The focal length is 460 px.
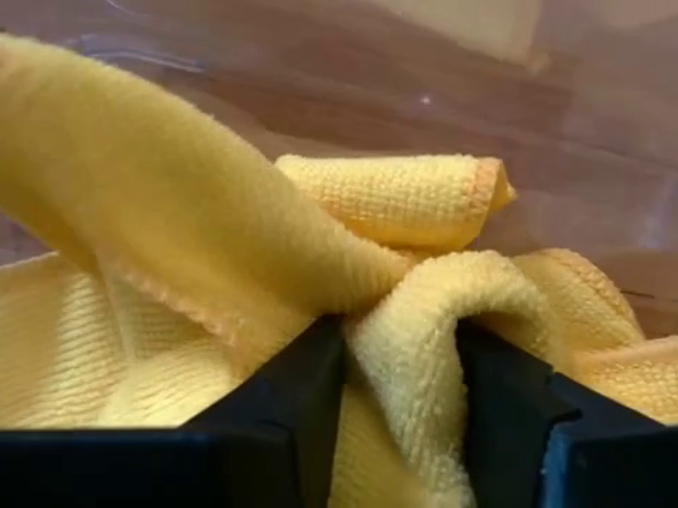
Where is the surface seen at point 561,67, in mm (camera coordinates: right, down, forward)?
(58, -49, 117)

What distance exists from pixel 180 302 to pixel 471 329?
0.200 ft

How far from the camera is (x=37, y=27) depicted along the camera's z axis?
11.1 cm

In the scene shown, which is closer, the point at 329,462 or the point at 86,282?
the point at 329,462

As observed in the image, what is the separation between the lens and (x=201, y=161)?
0.09 metres

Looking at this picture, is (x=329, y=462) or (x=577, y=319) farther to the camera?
(x=577, y=319)

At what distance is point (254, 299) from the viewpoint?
0.10 metres

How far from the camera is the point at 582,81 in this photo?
0.389 ft

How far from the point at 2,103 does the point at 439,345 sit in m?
0.09

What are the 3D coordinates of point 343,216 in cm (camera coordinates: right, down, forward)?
(0.1, -0.8, 10.3)

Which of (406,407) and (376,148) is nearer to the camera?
(406,407)

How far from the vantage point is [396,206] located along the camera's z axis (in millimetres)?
100

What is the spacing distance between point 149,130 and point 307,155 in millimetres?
42

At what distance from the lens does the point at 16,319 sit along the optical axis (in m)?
0.11

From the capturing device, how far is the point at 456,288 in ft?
0.28

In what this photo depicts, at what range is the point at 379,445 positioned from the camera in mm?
89

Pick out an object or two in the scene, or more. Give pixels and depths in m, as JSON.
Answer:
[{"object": "yellow towel", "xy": [408, 332], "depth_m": 0.084}]

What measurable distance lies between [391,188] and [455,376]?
0.04 m
